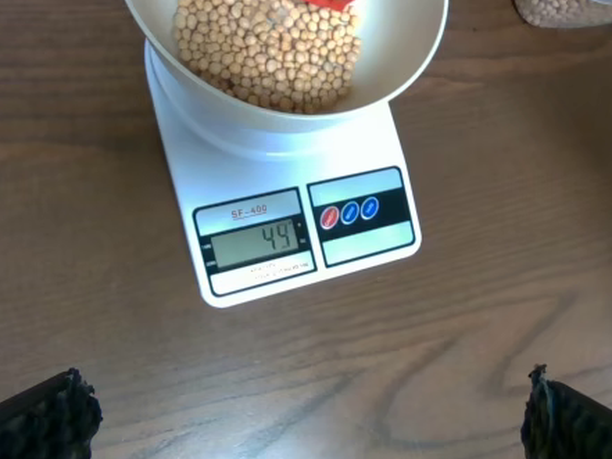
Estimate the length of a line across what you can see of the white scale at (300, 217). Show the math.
Real size ~ 15.0 cm
Edges: (173, 178), (394, 123)
Size in pixels = sqrt((394 - 173)**2 + (178 - 123)**2) = 228 px
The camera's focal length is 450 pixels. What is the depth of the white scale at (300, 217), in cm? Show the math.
Depth = focal length * real size / size in pixels = 450 * 15.0 / 228 = 29.6 cm
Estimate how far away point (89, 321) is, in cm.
26.4
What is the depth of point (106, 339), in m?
0.265
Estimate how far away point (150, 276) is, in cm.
27.6
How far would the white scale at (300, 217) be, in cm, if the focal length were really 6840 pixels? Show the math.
Depth = focal length * real size / size in pixels = 6840 * 15.0 / 228 = 450.0 cm
